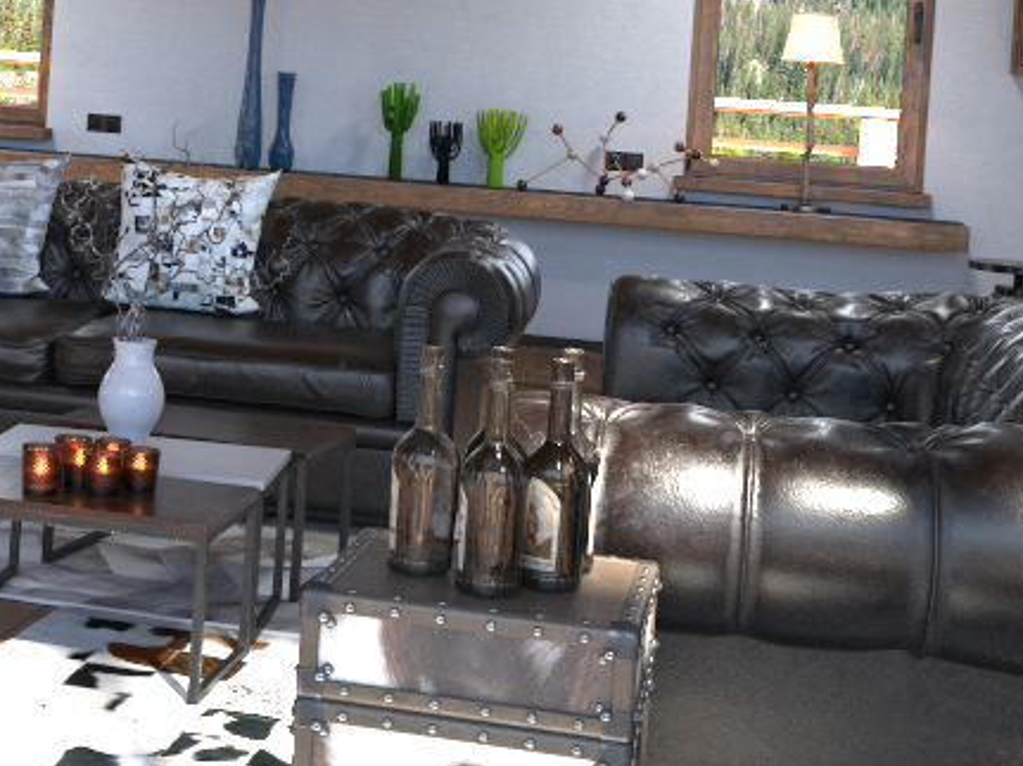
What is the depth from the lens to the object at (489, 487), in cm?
259.5
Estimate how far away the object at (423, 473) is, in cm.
268.2
